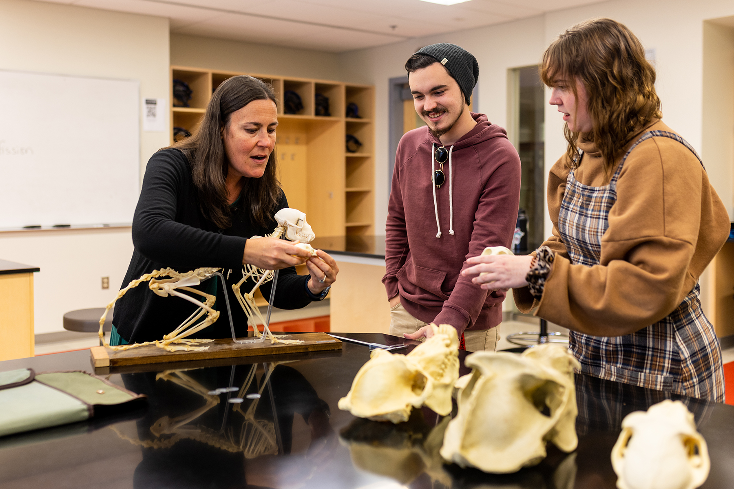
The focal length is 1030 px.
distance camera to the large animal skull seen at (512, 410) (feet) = 5.2
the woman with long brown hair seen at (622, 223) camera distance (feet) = 6.2
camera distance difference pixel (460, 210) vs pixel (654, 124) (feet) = 2.1
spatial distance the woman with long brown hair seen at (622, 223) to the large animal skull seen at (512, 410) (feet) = 1.6
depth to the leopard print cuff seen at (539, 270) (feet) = 6.2
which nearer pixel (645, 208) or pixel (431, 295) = pixel (645, 208)
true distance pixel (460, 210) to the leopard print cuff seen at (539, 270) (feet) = 2.4
